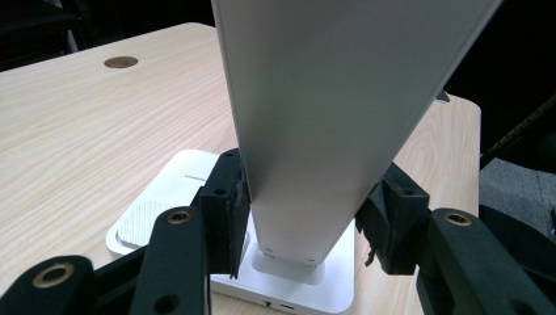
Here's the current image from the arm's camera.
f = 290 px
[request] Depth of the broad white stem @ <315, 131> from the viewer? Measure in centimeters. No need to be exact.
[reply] It's 6 cm away.
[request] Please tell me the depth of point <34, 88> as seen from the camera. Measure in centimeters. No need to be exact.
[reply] 37 cm, roughly.
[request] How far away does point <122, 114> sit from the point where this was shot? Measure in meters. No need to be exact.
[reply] Approximately 0.34 m.
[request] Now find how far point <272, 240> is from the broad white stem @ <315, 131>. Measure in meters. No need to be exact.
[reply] Estimated: 0.09 m.
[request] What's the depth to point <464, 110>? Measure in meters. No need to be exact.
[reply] About 0.42 m.
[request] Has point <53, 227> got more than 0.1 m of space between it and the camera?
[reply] yes
